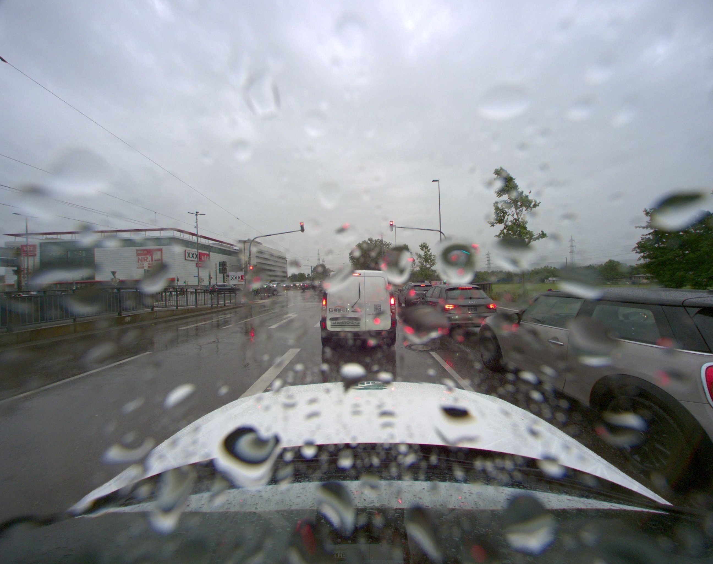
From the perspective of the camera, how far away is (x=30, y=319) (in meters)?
6.82

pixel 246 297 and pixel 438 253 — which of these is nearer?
pixel 246 297

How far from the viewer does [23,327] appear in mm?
6890

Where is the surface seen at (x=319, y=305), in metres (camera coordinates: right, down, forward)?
(-0.93, 0.55, 5.89)

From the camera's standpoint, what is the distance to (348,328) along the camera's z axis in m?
5.83

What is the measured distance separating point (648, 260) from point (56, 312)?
49385mm

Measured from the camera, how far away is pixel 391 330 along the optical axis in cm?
586

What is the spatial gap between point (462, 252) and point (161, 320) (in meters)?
20.9

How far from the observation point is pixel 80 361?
793 centimetres

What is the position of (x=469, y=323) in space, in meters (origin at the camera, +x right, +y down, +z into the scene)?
(2.93, 1.14, 7.23)

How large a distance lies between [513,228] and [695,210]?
85.3 ft

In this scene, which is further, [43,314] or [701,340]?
[43,314]

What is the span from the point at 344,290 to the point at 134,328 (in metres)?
8.10

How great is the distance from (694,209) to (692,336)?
148 ft

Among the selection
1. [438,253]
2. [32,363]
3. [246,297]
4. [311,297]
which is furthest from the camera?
[438,253]

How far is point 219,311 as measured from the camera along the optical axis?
47.1 feet

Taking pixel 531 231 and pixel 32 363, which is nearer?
pixel 32 363

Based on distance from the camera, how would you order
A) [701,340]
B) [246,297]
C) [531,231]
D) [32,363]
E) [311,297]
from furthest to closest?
[246,297]
[531,231]
[32,363]
[311,297]
[701,340]

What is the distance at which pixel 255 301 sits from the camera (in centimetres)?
2246

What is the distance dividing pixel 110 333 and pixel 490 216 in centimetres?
1924

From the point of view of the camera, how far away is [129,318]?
9.55 m

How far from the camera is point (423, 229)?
2328cm

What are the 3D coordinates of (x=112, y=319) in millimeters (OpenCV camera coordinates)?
(-8270, 1262, 8870)
